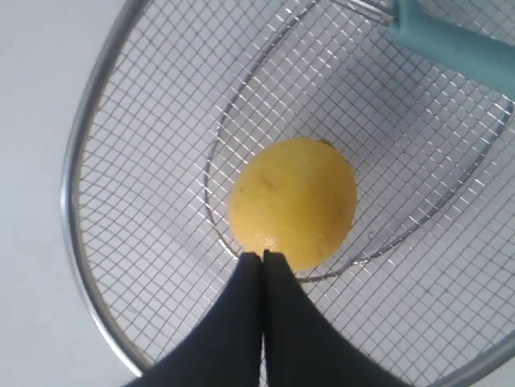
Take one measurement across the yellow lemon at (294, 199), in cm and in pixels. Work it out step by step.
Real span ≈ 5.5 cm
Endpoints: (238, 175), (351, 224)
Span in pixels = √((351 - 238)² + (224 - 175)²) = 123 px
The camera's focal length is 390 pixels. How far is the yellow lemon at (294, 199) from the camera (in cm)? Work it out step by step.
Depth = focal length · real span / span in pixels = 390 · 5.5 / 123 = 17.4 cm
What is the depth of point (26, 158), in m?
0.228
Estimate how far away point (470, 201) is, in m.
0.219
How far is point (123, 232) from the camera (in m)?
0.230
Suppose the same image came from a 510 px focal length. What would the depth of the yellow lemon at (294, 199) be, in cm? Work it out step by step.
Depth = focal length · real span / span in pixels = 510 · 5.5 / 123 = 22.8 cm
